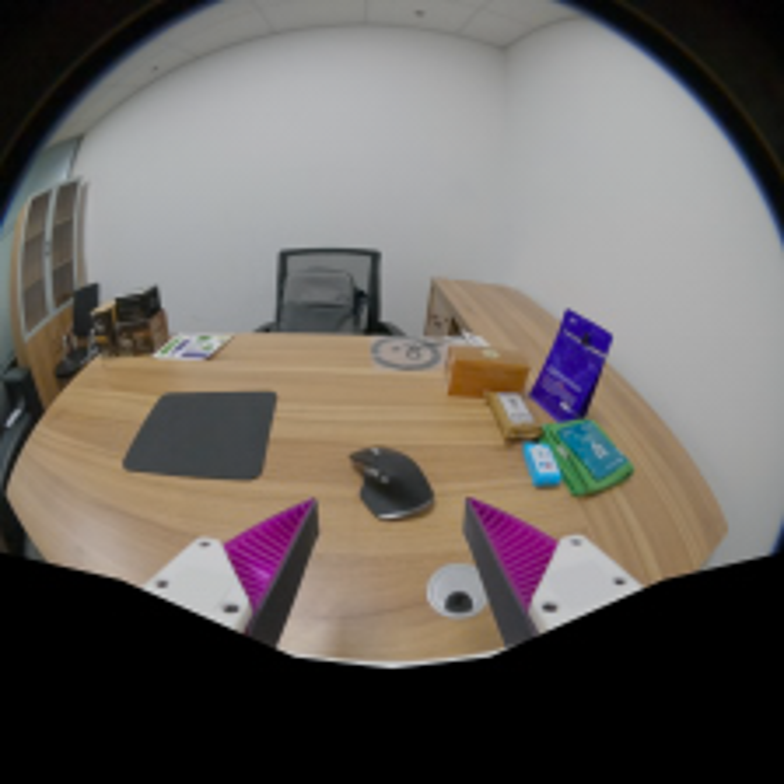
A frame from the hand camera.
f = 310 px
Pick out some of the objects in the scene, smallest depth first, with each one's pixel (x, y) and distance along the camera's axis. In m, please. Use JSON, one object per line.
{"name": "black computer mouse", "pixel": [397, 488], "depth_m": 0.356}
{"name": "green packet", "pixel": [589, 463], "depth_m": 0.391}
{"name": "blue small box", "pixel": [540, 463], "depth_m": 0.404}
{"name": "black mouse pad", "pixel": [218, 435], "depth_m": 0.419}
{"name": "brown snack packet", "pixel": [509, 411], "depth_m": 0.486}
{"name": "purple pouch", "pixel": [565, 386], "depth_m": 0.519}
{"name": "orange-brown box", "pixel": [467, 369], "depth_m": 0.543}
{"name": "paper booklet", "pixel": [187, 344], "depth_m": 0.668}
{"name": "gray backpack", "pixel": [316, 299], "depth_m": 1.075}
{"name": "black office chair", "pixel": [362, 264], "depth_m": 1.182}

